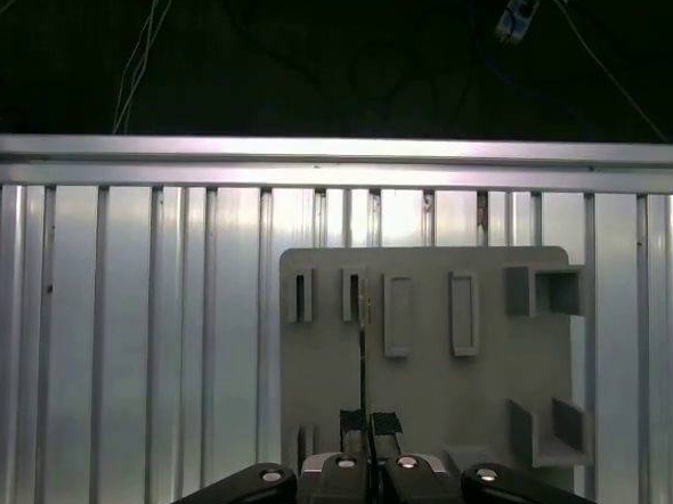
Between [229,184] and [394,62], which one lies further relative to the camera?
[394,62]

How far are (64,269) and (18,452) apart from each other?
13.6cm

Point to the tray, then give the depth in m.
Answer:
(431, 381), 0.318 m

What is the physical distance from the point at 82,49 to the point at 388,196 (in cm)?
121.3

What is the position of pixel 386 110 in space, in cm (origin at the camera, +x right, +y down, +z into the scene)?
(12.9, -36.8, 117.5)

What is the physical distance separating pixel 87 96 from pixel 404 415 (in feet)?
4.010

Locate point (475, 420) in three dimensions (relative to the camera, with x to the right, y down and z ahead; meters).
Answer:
(0.098, 0.119, 0.316)

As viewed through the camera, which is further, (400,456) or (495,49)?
(495,49)

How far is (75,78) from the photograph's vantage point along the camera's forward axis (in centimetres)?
117.9

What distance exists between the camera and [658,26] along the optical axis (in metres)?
1.196

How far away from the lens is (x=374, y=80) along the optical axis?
117.8 centimetres

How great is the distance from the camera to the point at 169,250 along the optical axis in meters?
0.331

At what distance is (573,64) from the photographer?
1.187m

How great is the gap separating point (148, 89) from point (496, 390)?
46.09 inches

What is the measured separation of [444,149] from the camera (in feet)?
1.092

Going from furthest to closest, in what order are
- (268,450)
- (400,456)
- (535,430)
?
(268,450) → (535,430) → (400,456)

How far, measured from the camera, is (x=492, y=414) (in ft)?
1.038

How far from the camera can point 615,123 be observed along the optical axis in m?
1.183

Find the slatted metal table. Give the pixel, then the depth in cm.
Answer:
(124, 320), 32.7 cm
